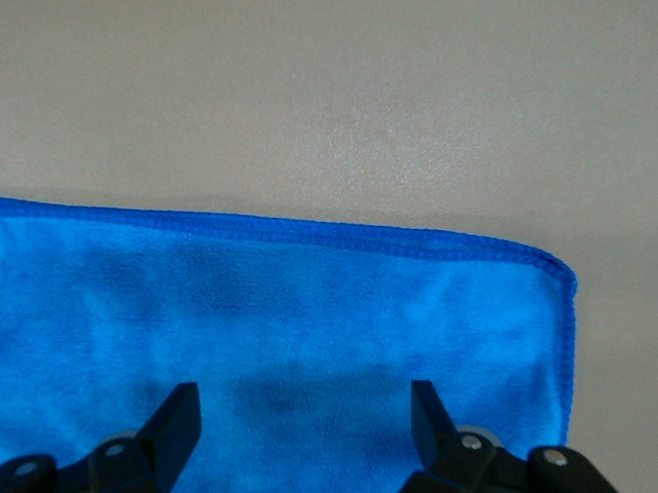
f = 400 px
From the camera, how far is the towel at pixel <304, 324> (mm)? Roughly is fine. 169
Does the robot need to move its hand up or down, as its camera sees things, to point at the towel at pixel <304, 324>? up
